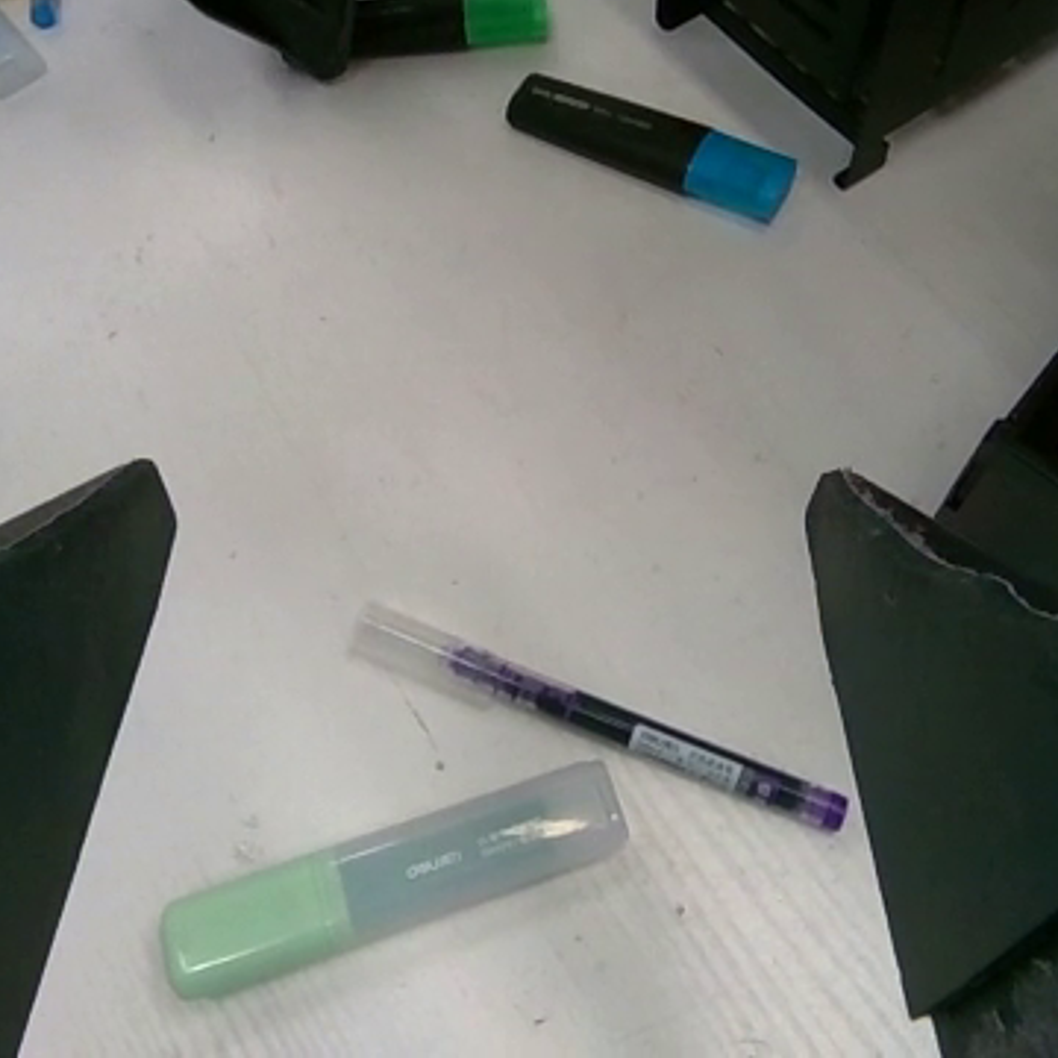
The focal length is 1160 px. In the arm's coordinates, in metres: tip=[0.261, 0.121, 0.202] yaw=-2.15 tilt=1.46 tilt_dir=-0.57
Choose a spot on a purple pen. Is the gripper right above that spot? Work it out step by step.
Purple pen: pixel (609, 733)
Where the gripper would land: (526, 805)
Gap right in the picture ≈ 0.022 m
Gap up in the picture ≈ 0.019 m
Picture right, in the arm's axes = (cos(yaw), sin(yaw)) = (cos(-2.15), sin(-2.15)) = (-0.547, -0.837)
Picture up, in the arm's axes = (-sin(yaw), cos(yaw)) = (0.837, -0.547)
Move = gap right · picture right + gap up · picture up = 0.022 · (-0.547, -0.837) + 0.019 · (0.837, -0.547) = (0.004, -0.029) m
Goal = tip + move = (0.261, 0.121) + (0.004, -0.029) = (0.265, 0.092) m
Distance to move = √(0.004² + (-0.029)²) = 0.029 m
Lined up (within 0.02 m)? 0.029 ≥ 0.02, so no
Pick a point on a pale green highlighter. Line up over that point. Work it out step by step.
Pale green highlighter: pixel (395, 877)
Where the gripper would land: (526, 805)
Gap right in the picture ≈ -0.032 m
Gap up in the picture ≈ -0.019 m
Picture right, in the arm's axes = (cos(yaw), sin(yaw)) = (cos(-2.15), sin(-2.15)) = (-0.547, -0.837)
Picture up, in the arm's axes = (-sin(yaw), cos(yaw)) = (0.837, -0.547)
Move = gap right · picture right + gap up · picture up = -0.032 · (-0.547, -0.837) + (-0.019) · (0.837, -0.547) = (0.002, 0.037) m
Goal = tip + move = (0.261, 0.121) + (0.002, 0.037) = (0.263, 0.158) m
Distance to move = √(0.002² + 0.037²) = 0.037 m
Lined up already (within 0.02 m)? 0.037 ≥ 0.02, so no
